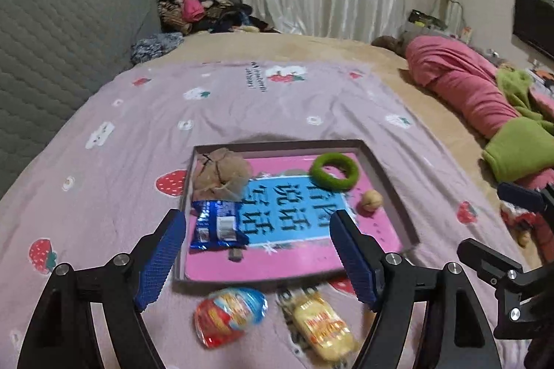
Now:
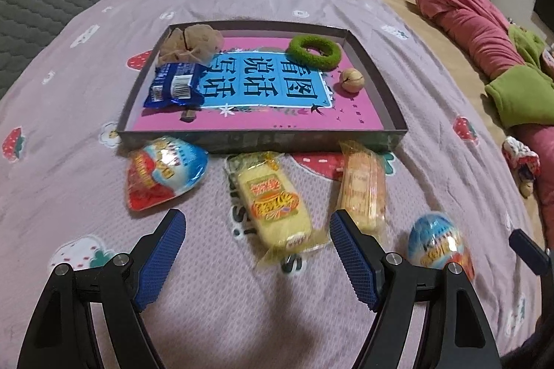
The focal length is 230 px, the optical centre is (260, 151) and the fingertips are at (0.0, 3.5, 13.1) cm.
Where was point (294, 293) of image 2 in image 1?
out of view
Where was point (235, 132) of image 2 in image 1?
[285, 277]
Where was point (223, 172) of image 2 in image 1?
[276, 305]
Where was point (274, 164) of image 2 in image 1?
[320, 297]
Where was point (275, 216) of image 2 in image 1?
[329, 340]
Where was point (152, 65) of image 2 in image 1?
[188, 198]
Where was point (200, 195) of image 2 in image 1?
[260, 326]
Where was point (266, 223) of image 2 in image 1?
[324, 346]
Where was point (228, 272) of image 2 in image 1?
out of view
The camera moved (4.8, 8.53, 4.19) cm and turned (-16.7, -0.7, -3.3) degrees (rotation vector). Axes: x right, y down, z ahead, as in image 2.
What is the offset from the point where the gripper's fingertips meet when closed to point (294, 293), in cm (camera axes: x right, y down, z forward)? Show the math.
Match in image 1: out of view, so can't triangulate
Estimated depth ~ 14.2 cm
Right of the camera ~ 2.5 cm
Down from the camera ~ 10.3 cm
Offset = (right, down, depth) - fingertips = (2.5, 10.3, 14.2) - (0.0, 3.5, 13.1) = (2.5, 6.8, 1.1) cm
Would the fingertips close on that exact spot? no
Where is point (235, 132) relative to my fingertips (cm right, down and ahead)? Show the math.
Match in image 1: (285, 277)
Lens distortion: too large to triangulate
Estimated depth ~ 20.0 cm
Right of the camera = (x - centre x) * depth / focal length = (235 - 260) * 20.0 / 230 = -2.2 cm
Down from the camera = (y - centre y) * depth / focal length = (132 - 151) * 20.0 / 230 = -1.7 cm
Offset = (right, down, depth) - fingertips = (-2.2, -1.7, 20.0) - (0.0, 3.5, 13.1) = (-2.2, -5.2, 6.9) cm
Would the fingertips close on that exact spot? no
